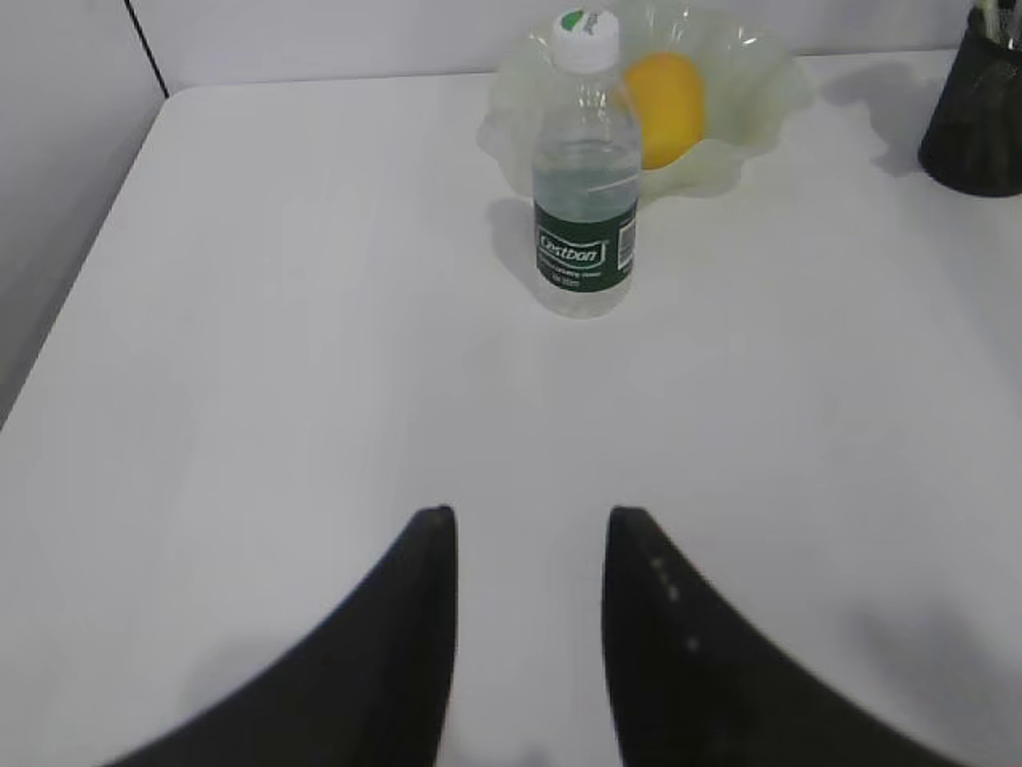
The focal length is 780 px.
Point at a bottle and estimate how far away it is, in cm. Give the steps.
Position in the image: (586, 158)
Edge pixels: (534, 160), (639, 168)
Size in the image = sqrt((639 - 534)^2 + (168 - 160)^2) = 105 px
Actual size ≈ 5.5 cm
Distance = focal length * actual size / size in the image = 780 * 5.5 / 105 = 40.9 cm
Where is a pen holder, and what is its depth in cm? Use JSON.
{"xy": [970, 151], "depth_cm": 51.3}
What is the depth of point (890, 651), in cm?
33.9
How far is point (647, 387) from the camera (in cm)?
43.7
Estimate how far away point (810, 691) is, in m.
0.07
